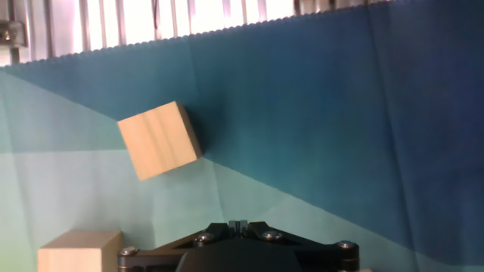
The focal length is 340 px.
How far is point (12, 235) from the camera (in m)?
0.38
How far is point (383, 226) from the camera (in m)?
0.39
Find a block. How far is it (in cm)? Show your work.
Location: (156, 131)
Edge pixels: (149, 110), (171, 168)
Apparent size = √((171 - 149)² + (168 - 110)²) = 62 px
Actual size ≈ 5.9 cm
Distance from the camera = focal length · actual size / apparent size = 340 · 5.9 / 62 = 32.4 cm
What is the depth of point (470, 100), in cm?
39.2
